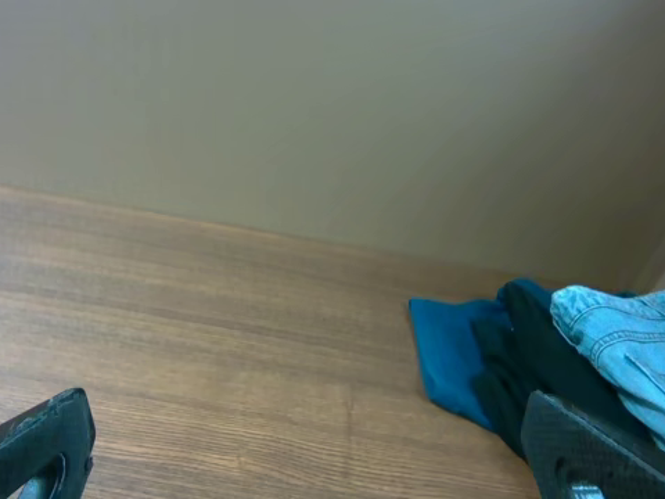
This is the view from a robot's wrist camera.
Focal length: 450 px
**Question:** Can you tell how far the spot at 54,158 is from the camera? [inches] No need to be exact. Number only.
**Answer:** 22

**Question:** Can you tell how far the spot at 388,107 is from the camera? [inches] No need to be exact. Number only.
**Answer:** 22

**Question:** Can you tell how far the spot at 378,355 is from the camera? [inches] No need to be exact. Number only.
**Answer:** 17

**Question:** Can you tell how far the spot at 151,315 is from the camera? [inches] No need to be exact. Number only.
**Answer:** 16

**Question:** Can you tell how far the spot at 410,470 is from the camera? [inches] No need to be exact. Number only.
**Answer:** 12

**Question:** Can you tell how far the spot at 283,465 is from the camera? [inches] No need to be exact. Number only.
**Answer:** 12

